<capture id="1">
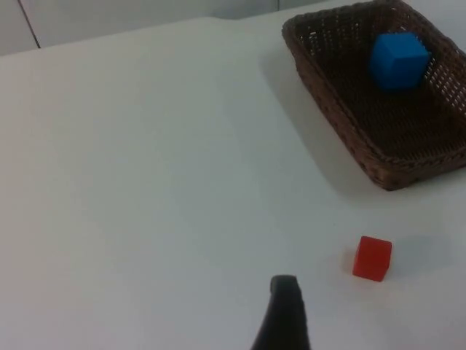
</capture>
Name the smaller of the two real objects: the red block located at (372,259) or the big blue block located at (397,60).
the red block
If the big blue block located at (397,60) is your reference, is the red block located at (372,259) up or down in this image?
down
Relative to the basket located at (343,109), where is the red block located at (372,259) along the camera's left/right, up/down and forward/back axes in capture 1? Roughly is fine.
0.01 m right, then 0.16 m down, then 0.07 m back
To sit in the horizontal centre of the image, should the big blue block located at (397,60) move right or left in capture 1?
left
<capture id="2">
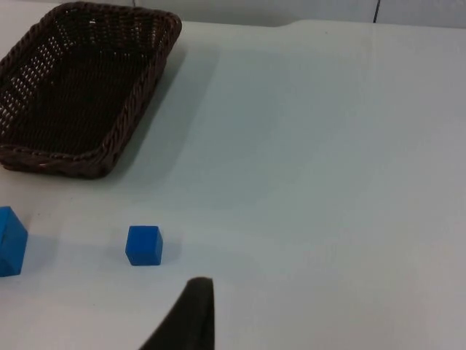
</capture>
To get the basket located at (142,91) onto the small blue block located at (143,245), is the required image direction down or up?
down
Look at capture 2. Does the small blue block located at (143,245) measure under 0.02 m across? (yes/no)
no
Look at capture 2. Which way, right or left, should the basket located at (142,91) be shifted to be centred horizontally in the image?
right
